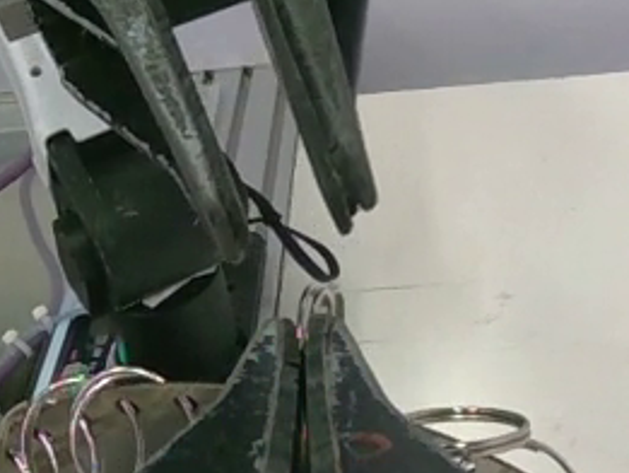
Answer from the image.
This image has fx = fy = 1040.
The surface at [434, 203] lies at roughly 62.5 centimetres from the camera.
Looking through the camera, the surface at [586, 177] is about 62.4 centimetres away.
Looking through the camera, the surface at [273, 95] is about 74.3 centimetres away.
The surface at [251, 66] and the surface at [338, 100] are 64.0 centimetres apart.
Of the surface at [227, 1] and the surface at [338, 100], the one with the larger depth is the surface at [227, 1].
